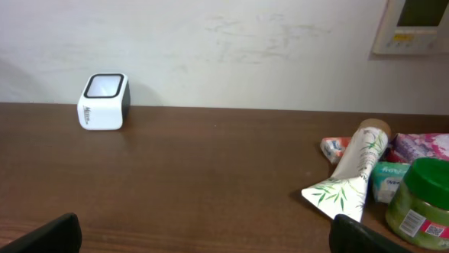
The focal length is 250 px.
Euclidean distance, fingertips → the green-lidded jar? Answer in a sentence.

The green-lidded jar is located 0.294 meters from the end effector's fingertips.

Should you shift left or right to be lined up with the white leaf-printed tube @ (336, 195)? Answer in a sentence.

To center on the white leaf-printed tube, the arm must translate right.

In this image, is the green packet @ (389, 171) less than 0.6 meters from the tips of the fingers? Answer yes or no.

Yes.

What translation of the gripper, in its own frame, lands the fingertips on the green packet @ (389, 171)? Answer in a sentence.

Measured from the fingertips in gripper coordinates, the green packet @ (389, 171) lies 0.269 meters right, 0.122 meters down and 0.234 meters forward.

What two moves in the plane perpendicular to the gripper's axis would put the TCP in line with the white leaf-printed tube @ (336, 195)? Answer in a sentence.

The sideways and vertical offset from the gripper's axis to the white leaf-printed tube @ (336, 195) is 0.170 meters right and 0.127 meters down.

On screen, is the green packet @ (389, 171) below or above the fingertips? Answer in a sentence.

In the image, the green packet @ (389, 171) is above the fingertips.

